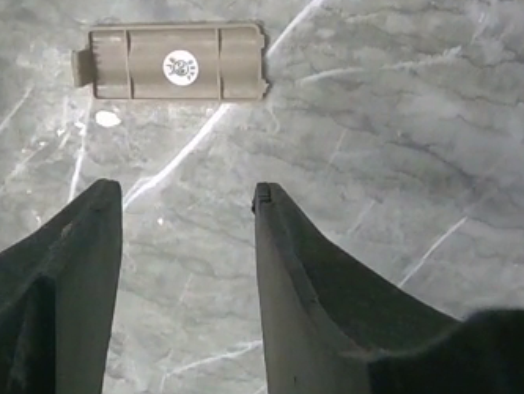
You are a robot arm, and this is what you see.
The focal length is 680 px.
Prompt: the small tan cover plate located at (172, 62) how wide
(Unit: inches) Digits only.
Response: 0.9

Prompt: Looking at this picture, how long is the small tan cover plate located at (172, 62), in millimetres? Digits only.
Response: 61

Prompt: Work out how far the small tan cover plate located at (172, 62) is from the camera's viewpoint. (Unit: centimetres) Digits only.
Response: 21.1

